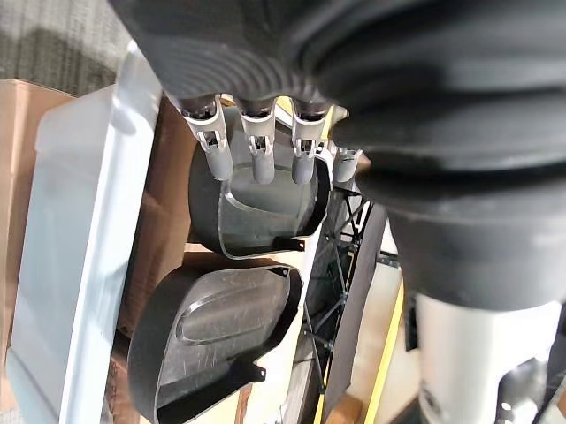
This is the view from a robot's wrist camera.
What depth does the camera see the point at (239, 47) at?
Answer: 6.8 cm
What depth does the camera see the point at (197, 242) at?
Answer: 23.9 cm
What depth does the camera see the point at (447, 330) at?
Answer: 6.1 cm
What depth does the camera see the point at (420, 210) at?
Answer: 5.5 cm
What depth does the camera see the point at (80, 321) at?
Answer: 19.3 cm
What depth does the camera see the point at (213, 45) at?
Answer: 6.9 cm
